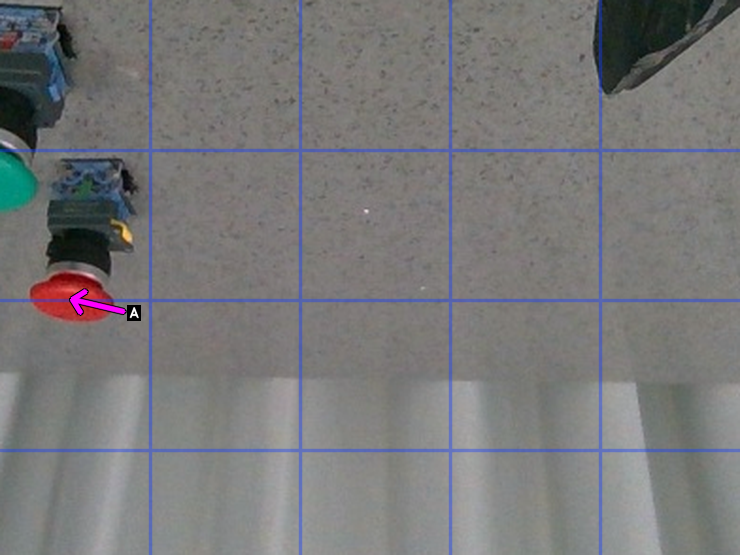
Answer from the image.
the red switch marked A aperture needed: 3.7 centimetres
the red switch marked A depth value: 35.3 centimetres
